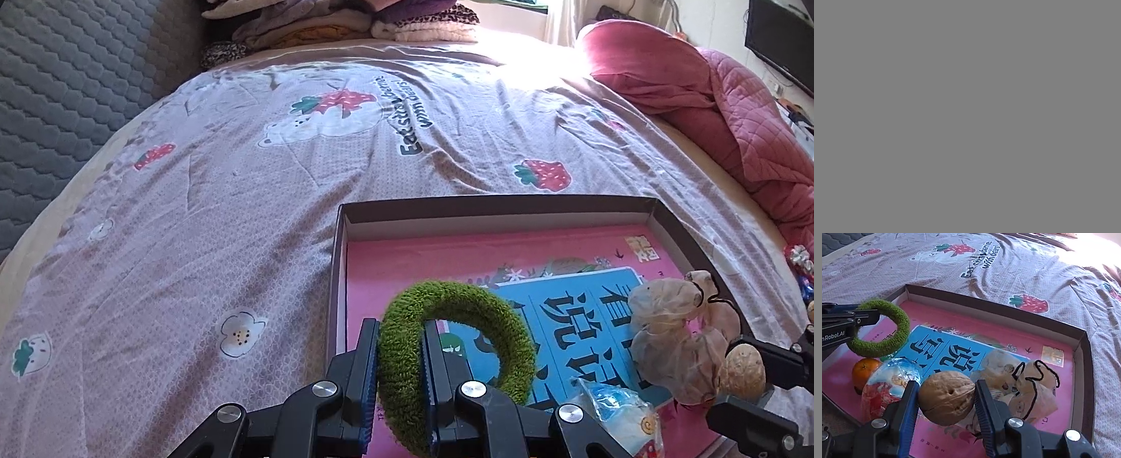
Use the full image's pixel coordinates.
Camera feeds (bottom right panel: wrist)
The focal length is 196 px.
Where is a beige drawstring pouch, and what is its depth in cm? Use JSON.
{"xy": [1029, 386], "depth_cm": 13.8}
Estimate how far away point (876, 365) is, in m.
0.195
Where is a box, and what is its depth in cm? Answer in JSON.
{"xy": [1081, 377], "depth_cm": 18.9}
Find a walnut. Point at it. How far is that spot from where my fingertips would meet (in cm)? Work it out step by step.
Where the fingertips would meet: at (949, 389), depth ≈ 12.9 cm
Walnut: at (947, 398), depth ≈ 10.5 cm
Forward = object depth − fingertip depth = 10.5 − 12.9 = -2.4 cm
Right of the fingertips ≈ -0.2 cm
Down from the fingertips ≈ -0.2 cm
Distance = √(forward² + right² + down²) = √((-2.4)² + (-0.2)² + (-0.2)²) = 2.4 cm
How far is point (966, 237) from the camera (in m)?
0.594
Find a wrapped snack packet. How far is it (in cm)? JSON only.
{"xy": [886, 386], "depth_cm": 14.8}
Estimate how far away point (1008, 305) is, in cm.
32.7
